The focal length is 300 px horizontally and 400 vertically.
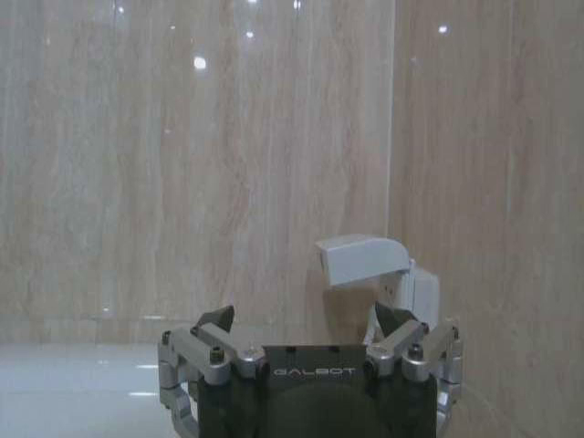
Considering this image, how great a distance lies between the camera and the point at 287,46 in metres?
0.52

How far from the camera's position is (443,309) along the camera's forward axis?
0.35 meters

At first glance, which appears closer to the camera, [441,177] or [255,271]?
[441,177]

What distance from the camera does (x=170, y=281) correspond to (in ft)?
1.51

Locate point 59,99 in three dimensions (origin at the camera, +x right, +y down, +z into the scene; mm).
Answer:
(-379, -151, 470)

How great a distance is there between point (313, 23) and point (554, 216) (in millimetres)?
441

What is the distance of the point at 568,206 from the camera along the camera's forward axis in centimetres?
21.6

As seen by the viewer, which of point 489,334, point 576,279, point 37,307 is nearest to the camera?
point 576,279

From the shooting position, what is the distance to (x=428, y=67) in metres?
0.40

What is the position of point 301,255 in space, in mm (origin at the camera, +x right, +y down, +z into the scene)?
(13, 41, 501)

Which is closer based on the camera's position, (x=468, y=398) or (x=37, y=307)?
(x=468, y=398)

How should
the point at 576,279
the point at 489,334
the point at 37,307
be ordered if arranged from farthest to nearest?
the point at 37,307 → the point at 489,334 → the point at 576,279

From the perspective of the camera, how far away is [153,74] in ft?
1.61

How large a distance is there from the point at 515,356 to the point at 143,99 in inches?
21.90

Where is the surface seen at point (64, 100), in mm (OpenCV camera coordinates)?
(-372, -149, 471)

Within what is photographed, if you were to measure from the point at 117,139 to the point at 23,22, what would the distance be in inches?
8.05

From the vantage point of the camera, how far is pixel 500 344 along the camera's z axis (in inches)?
10.68

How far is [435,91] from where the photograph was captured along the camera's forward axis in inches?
14.95

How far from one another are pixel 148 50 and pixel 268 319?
1.301 ft

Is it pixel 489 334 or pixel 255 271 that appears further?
pixel 255 271

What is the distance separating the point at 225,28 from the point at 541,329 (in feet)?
1.74

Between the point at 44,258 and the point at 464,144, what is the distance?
587mm

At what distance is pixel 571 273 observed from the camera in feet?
0.70
